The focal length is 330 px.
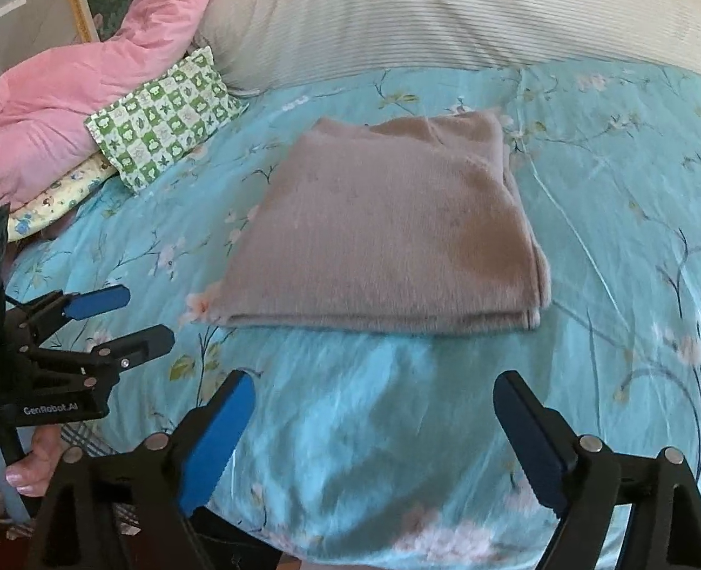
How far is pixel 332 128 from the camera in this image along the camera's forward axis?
0.363 metres

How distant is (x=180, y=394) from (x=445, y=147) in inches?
11.90

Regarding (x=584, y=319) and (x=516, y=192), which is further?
(x=516, y=192)

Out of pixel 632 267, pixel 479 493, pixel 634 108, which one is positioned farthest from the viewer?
pixel 634 108

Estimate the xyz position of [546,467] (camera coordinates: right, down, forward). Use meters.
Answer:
(0.050, 0.048, 0.067)

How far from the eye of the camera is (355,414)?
0.181m

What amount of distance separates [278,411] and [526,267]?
168 millimetres

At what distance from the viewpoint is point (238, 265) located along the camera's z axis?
24.8cm

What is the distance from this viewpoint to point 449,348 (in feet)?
0.628

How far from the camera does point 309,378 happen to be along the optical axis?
20.2cm

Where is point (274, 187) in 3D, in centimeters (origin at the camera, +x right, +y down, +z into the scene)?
(-7.3, -9.1, 30.2)

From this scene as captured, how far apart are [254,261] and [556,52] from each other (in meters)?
0.639

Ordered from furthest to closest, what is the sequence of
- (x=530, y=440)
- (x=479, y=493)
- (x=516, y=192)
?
(x=516, y=192), (x=479, y=493), (x=530, y=440)

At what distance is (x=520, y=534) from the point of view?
0.369ft

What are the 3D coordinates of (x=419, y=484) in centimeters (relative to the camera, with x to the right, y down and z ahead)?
(3.3, 10.1, 14.5)

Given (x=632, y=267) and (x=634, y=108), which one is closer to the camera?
(x=632, y=267)

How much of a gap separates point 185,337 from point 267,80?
65.5cm

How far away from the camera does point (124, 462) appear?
62 millimetres

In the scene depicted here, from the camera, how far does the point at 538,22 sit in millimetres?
393

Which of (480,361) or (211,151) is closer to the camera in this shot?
(480,361)

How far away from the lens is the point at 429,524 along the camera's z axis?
13.3 cm

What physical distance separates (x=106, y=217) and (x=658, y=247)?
2.502 ft

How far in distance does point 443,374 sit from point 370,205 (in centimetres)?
13.0
